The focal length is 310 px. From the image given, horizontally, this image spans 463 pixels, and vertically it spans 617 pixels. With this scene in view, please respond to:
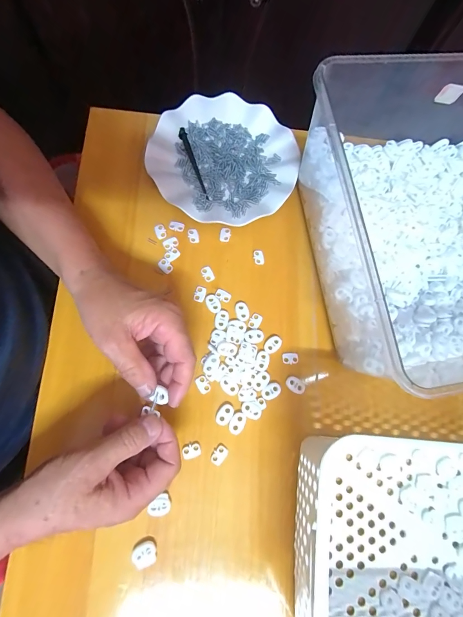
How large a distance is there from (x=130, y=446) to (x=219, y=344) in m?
0.14

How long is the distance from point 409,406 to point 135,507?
0.31 m

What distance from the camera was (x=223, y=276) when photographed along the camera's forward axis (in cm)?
37.2

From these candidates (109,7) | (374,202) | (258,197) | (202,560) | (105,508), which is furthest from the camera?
(109,7)

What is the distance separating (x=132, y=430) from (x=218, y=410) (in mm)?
106

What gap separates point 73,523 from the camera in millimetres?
230

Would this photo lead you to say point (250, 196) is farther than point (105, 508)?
Yes

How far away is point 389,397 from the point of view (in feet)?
1.18

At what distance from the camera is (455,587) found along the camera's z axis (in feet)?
1.02

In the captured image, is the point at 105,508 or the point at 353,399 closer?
the point at 105,508

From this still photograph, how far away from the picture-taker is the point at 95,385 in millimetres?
334

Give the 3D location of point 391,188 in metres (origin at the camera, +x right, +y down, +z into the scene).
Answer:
(0.188, -0.142, 0.364)

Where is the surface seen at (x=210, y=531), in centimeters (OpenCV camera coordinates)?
(-2.0, 22.1, 30.7)

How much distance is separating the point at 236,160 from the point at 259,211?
0.277ft

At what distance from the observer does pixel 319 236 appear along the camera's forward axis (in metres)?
0.35

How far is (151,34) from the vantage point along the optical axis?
54.0 cm

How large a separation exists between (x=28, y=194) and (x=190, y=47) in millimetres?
451

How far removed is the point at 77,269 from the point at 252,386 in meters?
0.21

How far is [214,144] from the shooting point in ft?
1.34

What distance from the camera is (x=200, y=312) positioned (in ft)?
1.17

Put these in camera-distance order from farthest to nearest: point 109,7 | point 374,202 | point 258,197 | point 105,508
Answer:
point 109,7 → point 258,197 → point 374,202 → point 105,508

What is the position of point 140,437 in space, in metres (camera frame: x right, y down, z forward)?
(-0.075, 0.106, 0.254)

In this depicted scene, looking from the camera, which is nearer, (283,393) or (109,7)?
(283,393)
